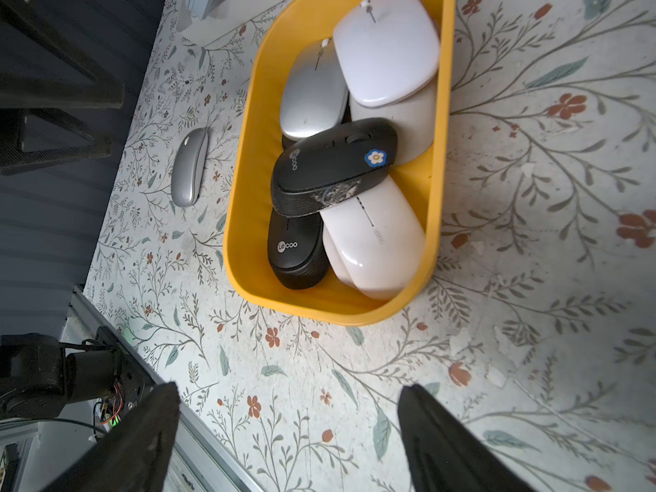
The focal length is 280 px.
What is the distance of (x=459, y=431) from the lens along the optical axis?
76mm

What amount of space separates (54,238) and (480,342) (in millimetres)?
736

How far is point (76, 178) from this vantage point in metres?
0.512

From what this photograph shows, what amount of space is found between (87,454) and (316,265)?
0.175m

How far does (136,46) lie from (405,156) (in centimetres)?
70.9

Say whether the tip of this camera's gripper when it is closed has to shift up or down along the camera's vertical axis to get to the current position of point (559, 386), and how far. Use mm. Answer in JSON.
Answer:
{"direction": "down", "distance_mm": 22}

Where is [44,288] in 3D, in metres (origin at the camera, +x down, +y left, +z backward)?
(0.084, 0.597, -0.507)

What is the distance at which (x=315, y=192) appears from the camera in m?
0.182

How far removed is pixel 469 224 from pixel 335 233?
0.301ft

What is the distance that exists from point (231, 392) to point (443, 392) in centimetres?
20.3

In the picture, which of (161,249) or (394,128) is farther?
(161,249)

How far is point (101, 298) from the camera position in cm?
47.7

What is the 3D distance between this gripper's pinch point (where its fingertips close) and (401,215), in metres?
0.129

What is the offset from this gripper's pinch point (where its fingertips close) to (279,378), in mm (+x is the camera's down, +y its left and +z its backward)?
(65, 34, -160)

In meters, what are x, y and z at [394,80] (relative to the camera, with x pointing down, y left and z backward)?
(-0.095, -0.039, -0.175)

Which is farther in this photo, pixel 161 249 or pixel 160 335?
pixel 161 249

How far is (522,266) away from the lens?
7.30 inches

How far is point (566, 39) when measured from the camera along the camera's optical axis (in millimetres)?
197

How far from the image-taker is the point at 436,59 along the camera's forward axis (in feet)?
0.561

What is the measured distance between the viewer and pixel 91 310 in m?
0.489

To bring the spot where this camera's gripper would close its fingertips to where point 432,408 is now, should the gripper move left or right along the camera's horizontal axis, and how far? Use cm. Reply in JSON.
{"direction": "right", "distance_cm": 4.2}

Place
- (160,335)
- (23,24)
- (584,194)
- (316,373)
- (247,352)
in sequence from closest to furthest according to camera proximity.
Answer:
(23,24) < (584,194) < (316,373) < (247,352) < (160,335)

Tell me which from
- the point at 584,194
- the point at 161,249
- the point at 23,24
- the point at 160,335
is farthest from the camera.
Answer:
the point at 161,249

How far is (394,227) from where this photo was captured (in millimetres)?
186

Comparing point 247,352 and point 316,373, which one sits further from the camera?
point 247,352

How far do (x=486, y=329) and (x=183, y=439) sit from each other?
12.93 inches

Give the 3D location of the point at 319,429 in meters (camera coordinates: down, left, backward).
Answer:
(0.139, 0.009, -0.228)
